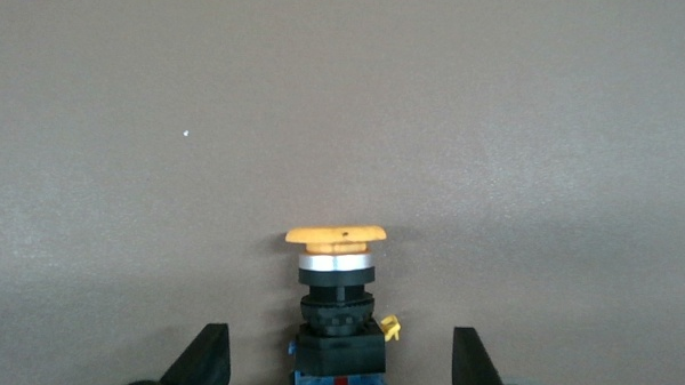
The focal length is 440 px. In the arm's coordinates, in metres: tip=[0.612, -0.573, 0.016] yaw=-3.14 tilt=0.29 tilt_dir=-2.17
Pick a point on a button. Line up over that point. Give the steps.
Button: pixel (337, 339)
Spot straight below the gripper: (341, 357)
Error right in the picture ≈ -0.002 m
Error up in the picture ≈ 0.007 m
Picture right, in the arm's axes = (cos(yaw), sin(yaw)) = (cos(-3.14), sin(-3.14)) = (-1.000, -0.002)
Picture up, in the arm's axes = (-sin(yaw), cos(yaw)) = (0.002, -1.000)
Move = error right × picture right + error up × picture up = -0.002 × (-1.000, -0.002) + 0.007 × (0.002, -1.000) = (0.002, -0.007) m
New position = tip + move = (0.612, -0.573) + (0.002, -0.007) = (0.614, -0.580) m
Length of the move = √(0.002² + (-0.007)²) = 0.007 m
Lined up already (within 0.02 m)? 0.007 < 0.02, so yes
